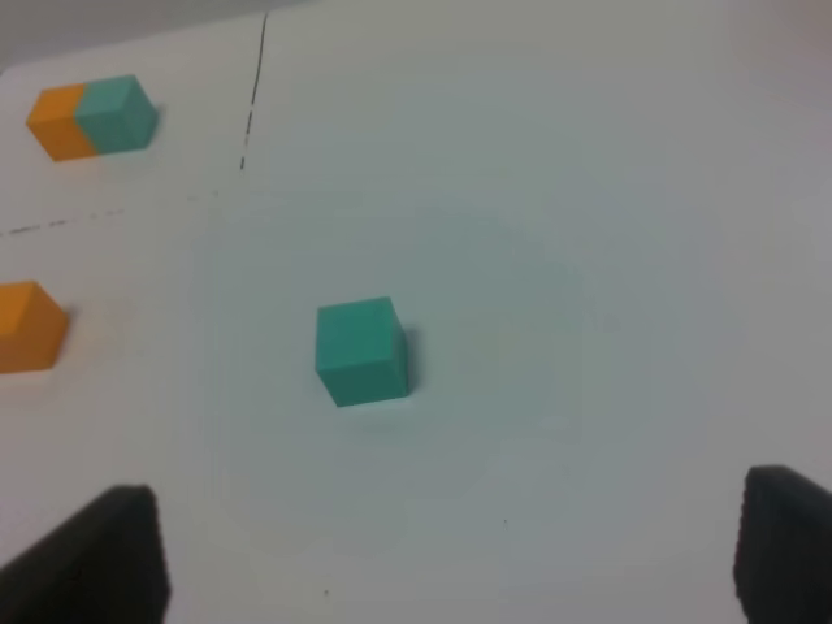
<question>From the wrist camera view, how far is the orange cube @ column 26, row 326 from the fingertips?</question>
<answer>Distance from the fingertips to the orange cube @ column 26, row 326: 42.2cm.</answer>
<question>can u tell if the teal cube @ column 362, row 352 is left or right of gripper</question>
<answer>Compared with the jaws, the teal cube @ column 362, row 352 is off to the left.</answer>
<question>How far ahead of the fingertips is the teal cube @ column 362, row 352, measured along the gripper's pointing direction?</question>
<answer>Along the tool axis, the teal cube @ column 362, row 352 sits beyond the tool tip by 26.4cm.</answer>
